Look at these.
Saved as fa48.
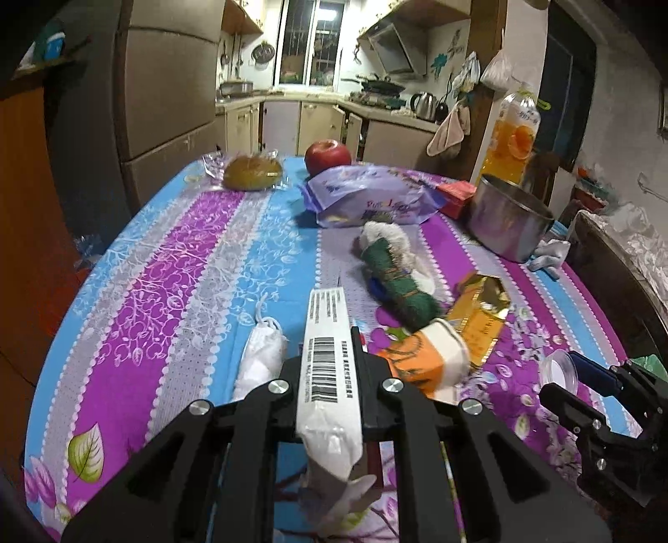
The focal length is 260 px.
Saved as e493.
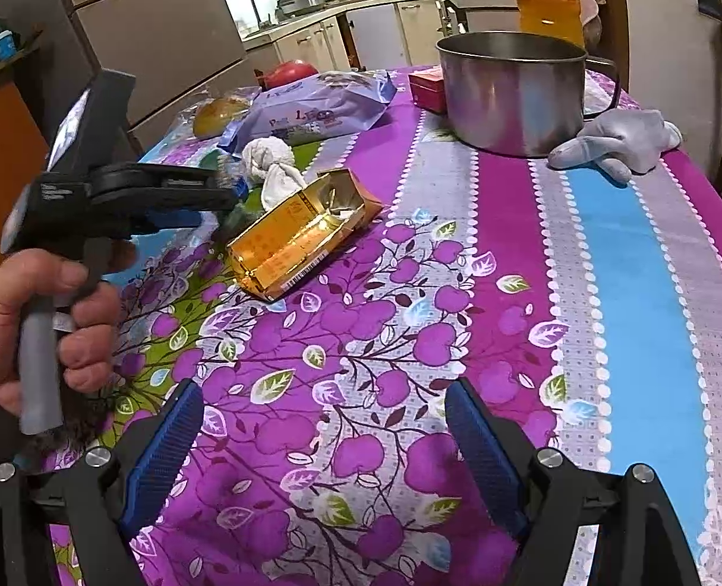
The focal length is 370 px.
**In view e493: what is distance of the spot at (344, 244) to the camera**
About 0.242m.

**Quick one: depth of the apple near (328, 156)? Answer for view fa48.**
Estimated at 0.376m.

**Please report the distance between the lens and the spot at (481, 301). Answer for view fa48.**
I'd estimate 0.199m.

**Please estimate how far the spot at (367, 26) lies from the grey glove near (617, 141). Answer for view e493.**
They're about 2.804m apart.

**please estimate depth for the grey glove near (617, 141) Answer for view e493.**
That's 0.219m.

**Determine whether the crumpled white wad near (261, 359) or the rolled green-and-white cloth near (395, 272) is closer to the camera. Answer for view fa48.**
Pretty sure it's the crumpled white wad.

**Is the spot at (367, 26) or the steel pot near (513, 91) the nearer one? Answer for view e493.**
The closer one is the steel pot near (513, 91).

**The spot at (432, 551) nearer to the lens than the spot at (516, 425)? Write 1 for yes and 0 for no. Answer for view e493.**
0

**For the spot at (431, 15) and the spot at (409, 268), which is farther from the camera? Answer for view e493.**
It would be the spot at (431, 15).

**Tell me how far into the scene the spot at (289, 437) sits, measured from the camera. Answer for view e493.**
0.158m, roughly.

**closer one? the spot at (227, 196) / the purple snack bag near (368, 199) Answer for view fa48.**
It's the purple snack bag near (368, 199).

